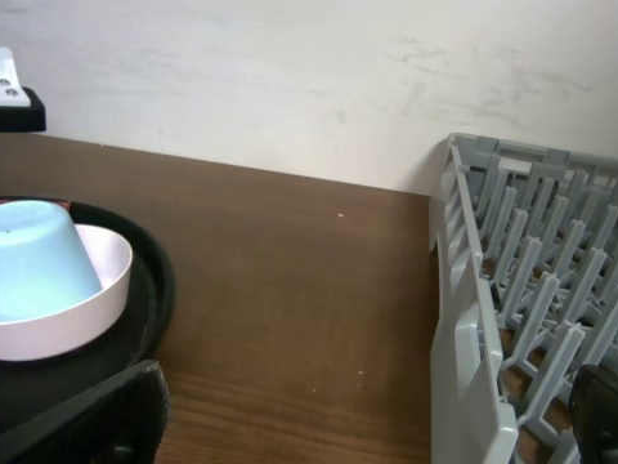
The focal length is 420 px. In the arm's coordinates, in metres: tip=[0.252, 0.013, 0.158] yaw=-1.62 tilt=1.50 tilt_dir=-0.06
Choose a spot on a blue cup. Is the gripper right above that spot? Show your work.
Blue cup: pixel (34, 277)
Spot straight below the gripper: below the picture
Error right in the picture: about -0.195 m
Error up in the picture: about 0.146 m
Picture right, in the arm's axes = (cos(yaw), sin(yaw)) = (cos(-1.62), sin(-1.62)) = (-0.049, -0.999)
Picture up, in the arm's axes = (-sin(yaw), cos(yaw)) = (0.999, -0.049)
Move = error right * picture right + error up * picture up = -0.195 * (-0.049, -0.999) + 0.146 * (0.999, -0.049) = (0.155, 0.188) m
Target = tip + move = (0.252, 0.013) + (0.155, 0.188) = (0.407, 0.201) m
Length of the move = sqrt(0.155^2 + 0.188^2) = 0.244 m
Lined up (within 0.02 m)? 0.244 >= 0.02, so no
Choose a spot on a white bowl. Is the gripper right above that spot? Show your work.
White bowl: pixel (39, 337)
Spot straight below the gripper: below the picture
Error right in the picture: about -0.191 m
Error up in the picture: about 0.131 m
Picture right, in the arm's axes = (cos(yaw), sin(yaw)) = (cos(-1.62), sin(-1.62)) = (-0.049, -0.999)
Picture up, in the arm's axes = (-sin(yaw), cos(yaw)) = (0.999, -0.049)
Move = error right * picture right + error up * picture up = -0.191 * (-0.049, -0.999) + 0.131 * (0.999, -0.049) = (0.140, 0.184) m
Target = tip + move = (0.252, 0.013) + (0.140, 0.184) = (0.392, 0.197) m
Length of the move = sqrt(0.140^2 + 0.184^2) = 0.231 m
Lined up (within 0.02 m)? 0.231 >= 0.02, so no
